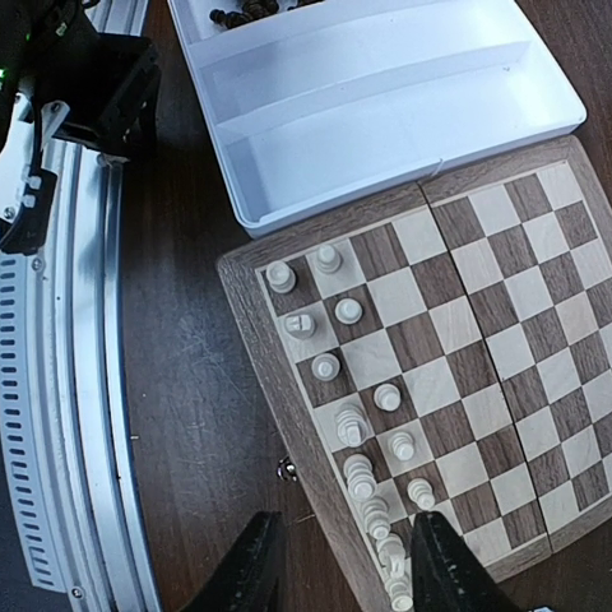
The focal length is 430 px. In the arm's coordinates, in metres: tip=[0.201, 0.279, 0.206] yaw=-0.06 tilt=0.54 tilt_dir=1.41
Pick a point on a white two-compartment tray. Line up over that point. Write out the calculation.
White two-compartment tray: at (337, 101)
Going straight down, the gripper lands at: (332, 425)
Gap right in the image ≈ 0.007 m
Gap up in the image ≈ 0.227 m
Image right, in the arm's axes = (cos(yaw), sin(yaw)) = (cos(-0.06), sin(-0.06)) = (0.998, -0.060)
Image up, in the arm's axes = (-sin(yaw), cos(yaw)) = (0.060, 0.998)
Move = gap right × image right + gap up × image up = 0.007 × (0.998, -0.060) + 0.227 × (0.060, 0.998) = (0.021, 0.226) m
New position = tip + move = (0.201, 0.279) + (0.021, 0.226) = (0.222, 0.505) m
Distance to move = √(0.021² + 0.226²) = 0.227 m
Lined up already (within 0.02 m)? 0.227 ≥ 0.02, so no
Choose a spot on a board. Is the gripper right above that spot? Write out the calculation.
Board: at (490, 273)
Going straight down, the gripper lands at: (332, 425)
Gap right in the image ≈ 0.106 m
Gap up in the image ≈ 0.093 m
Image right, in the arm's axes = (cos(yaw), sin(yaw)) = (cos(-0.06), sin(-0.06)) = (0.998, -0.060)
Image up, in the arm's axes = (-sin(yaw), cos(yaw)) = (0.060, 0.998)
Move = gap right × image right + gap up × image up = 0.106 × (0.998, -0.060) + 0.093 × (0.060, 0.998) = (0.111, 0.086) m
New position = tip + move = (0.201, 0.279) + (0.111, 0.086) = (0.312, 0.365) m
Distance to move = √(0.111² + 0.086²) = 0.140 m
Lined up (within 0.02 m)? 0.140 ≥ 0.02, so no
